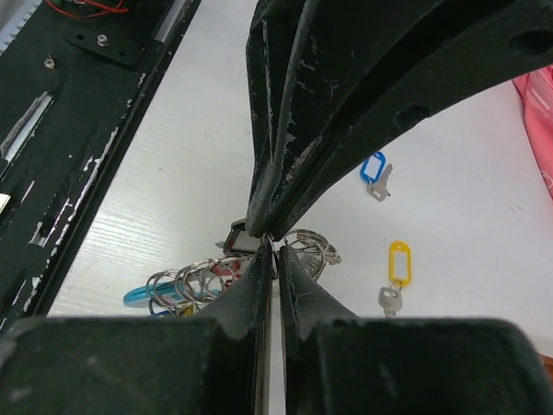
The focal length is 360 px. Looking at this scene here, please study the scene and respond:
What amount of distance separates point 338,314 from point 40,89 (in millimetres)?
350

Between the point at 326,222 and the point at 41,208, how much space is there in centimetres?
24.8

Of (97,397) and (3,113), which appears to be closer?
(97,397)

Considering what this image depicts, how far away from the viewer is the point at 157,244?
303 mm

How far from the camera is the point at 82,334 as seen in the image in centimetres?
3.3

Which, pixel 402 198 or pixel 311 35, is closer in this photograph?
pixel 311 35

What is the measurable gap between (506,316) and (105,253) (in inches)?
16.03

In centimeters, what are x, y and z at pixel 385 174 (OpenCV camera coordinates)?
(12.2, -3.7, 40.3)

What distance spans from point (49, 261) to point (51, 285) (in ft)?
0.061

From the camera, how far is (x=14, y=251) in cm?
26.8

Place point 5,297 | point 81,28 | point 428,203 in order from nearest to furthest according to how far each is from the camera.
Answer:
point 5,297 < point 81,28 < point 428,203

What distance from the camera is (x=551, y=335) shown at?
39.1 cm

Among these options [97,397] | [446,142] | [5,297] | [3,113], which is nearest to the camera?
[97,397]

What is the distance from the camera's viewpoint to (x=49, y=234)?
280 mm

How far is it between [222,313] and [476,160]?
0.474 m

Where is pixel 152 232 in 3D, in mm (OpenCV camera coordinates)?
(-105, 21, 305)

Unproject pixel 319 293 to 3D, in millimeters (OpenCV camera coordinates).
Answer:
(11, 23, 93)

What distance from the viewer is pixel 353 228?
366mm

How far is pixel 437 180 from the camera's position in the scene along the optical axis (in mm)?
425

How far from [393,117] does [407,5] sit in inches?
1.32

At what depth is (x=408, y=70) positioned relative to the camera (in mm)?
75

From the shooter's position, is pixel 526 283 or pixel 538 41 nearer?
pixel 538 41

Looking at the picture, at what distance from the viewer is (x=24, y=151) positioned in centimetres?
29.6
